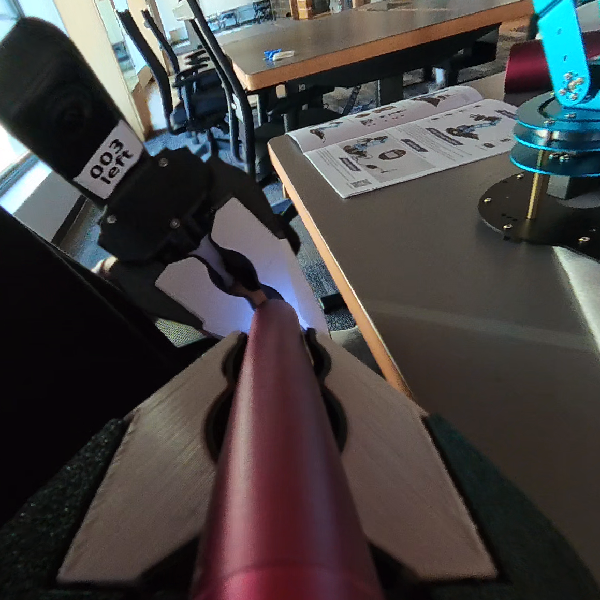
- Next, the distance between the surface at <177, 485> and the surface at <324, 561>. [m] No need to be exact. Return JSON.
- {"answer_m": 0.04}
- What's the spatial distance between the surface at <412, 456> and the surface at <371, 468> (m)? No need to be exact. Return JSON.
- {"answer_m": 0.01}
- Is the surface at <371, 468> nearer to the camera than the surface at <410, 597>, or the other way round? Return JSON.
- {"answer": "surface at <410, 597>"}
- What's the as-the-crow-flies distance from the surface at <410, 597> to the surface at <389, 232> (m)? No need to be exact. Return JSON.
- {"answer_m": 0.39}
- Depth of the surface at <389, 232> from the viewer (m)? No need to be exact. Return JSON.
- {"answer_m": 0.42}
